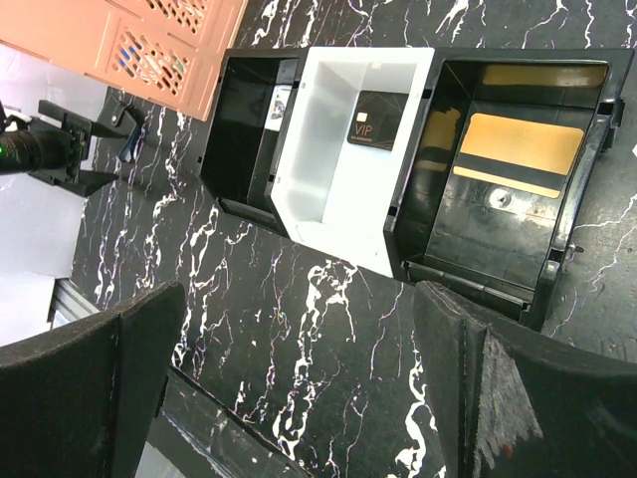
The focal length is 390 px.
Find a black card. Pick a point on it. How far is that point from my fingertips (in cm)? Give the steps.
Where the fingertips would meet: at (297, 287), depth ≈ 14.9 cm
Black card: at (379, 110), depth ≈ 38.8 cm
Ahead = object depth − fingertip depth = 38.8 − 14.9 = 23.9 cm
Right of the fingertips ≈ 6.8 cm
Down from the fingertips ≈ -14.8 cm
Total distance = √(ahead² + right² + down²) = √(23.9² + 6.8² + (-14.8)²) = 28.9 cm
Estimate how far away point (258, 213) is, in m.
0.422
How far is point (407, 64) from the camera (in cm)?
30.0
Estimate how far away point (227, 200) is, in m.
0.453
